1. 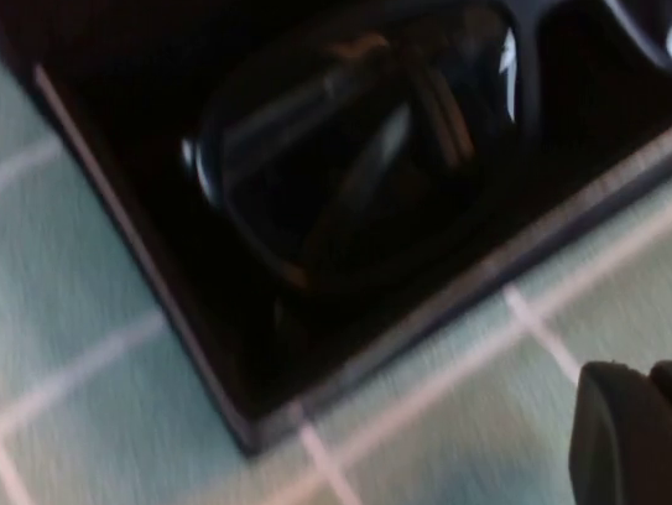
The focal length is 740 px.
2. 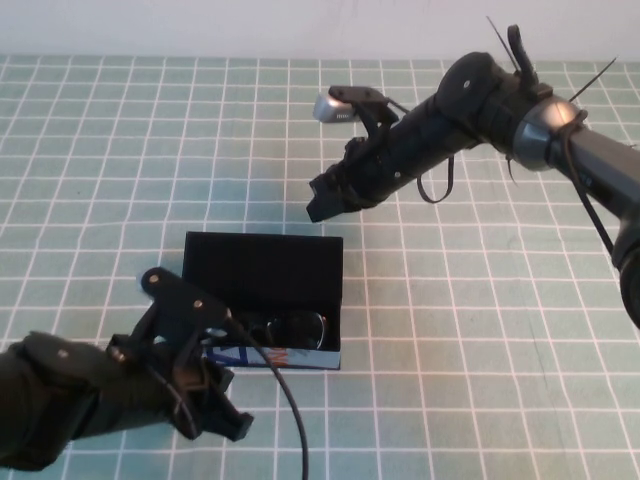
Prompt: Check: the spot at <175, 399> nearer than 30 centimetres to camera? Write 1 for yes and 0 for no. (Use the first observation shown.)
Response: 1

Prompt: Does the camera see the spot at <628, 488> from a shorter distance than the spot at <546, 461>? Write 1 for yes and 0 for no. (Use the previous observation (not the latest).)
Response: 1

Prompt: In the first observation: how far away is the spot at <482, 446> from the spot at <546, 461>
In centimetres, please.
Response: 1.3

